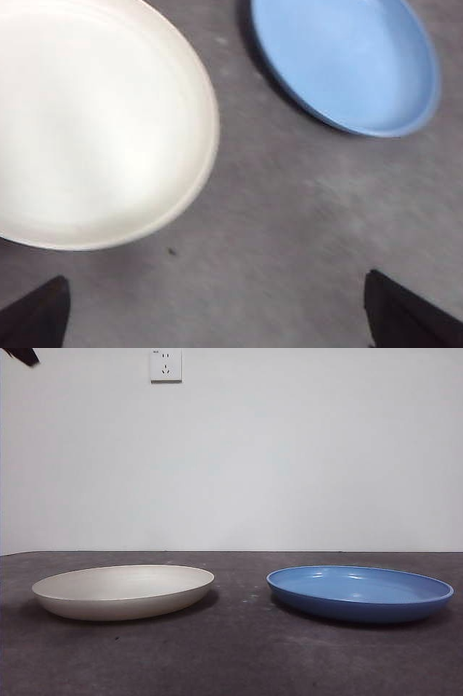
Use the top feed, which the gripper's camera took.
what sideways move puts the gripper in line with the blue plate at pixel (345, 39)?

0.122 m to the right

Is the white plate at pixel (50, 105) to the gripper's left or to its right?

left

Can you tell how far the white plate at pixel (50, 105) is from the camera?

0.333 m

